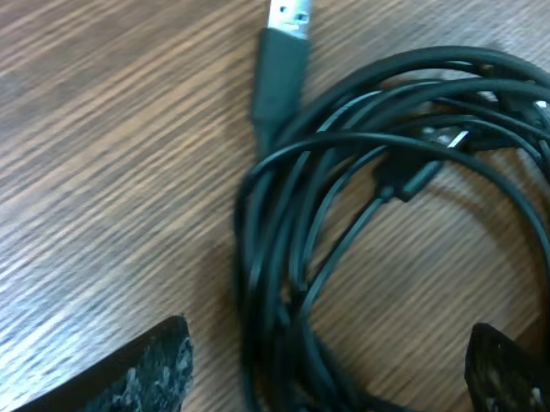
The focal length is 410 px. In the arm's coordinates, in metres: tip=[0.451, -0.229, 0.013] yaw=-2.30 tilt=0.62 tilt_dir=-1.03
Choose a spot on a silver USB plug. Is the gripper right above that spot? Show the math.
Silver USB plug: pixel (290, 3)
Going straight down, the gripper lands at: (318, 328)
Offset right in the image ~ -0.011 m
Offset up in the image ~ 0.090 m
Image right, in the arm's axes = (cos(yaw), sin(yaw)) = (cos(-2.30), sin(-2.30)) = (-0.666, -0.746)
Image up, in the arm's axes = (-sin(yaw), cos(yaw)) = (0.746, -0.666)
Move = offset right * image right + offset up * image up = -0.011 * (-0.666, -0.746) + 0.090 * (0.746, -0.666) = (0.074, -0.052) m
Target = tip + move = (0.451, -0.229) + (0.074, -0.052) = (0.525, -0.281) m
Length of the move = sqrt(0.074**2 + (-0.052)**2) = 0.090 m
Lined up (within 0.02 m)? 0.090 >= 0.02, so no
